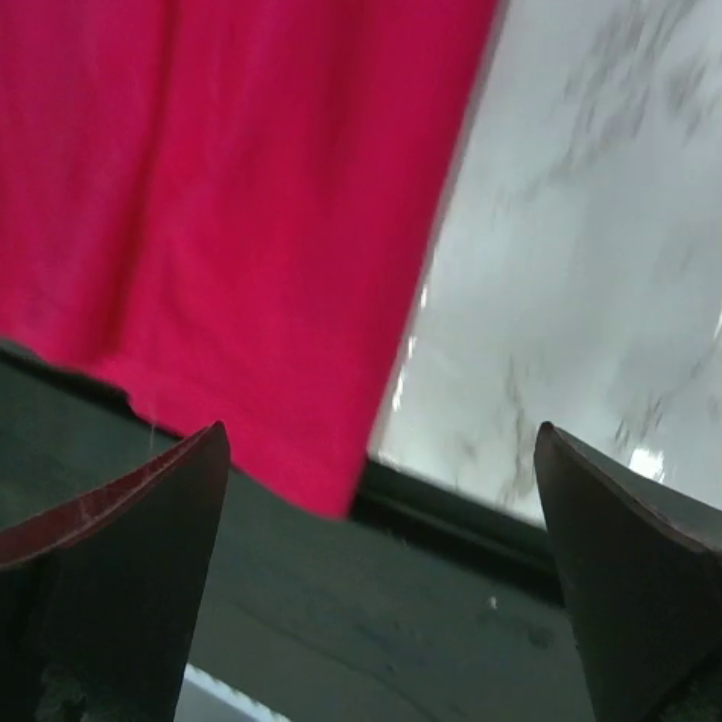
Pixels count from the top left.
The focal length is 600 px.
How far should the hand move laterally to line up with the crimson cloth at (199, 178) (centimetres)? Leave out the unit. Positive means left.
6.5
Tell me whether the jaws would still fall short of the crimson cloth once pushed 20 centimetres along their axis.
No
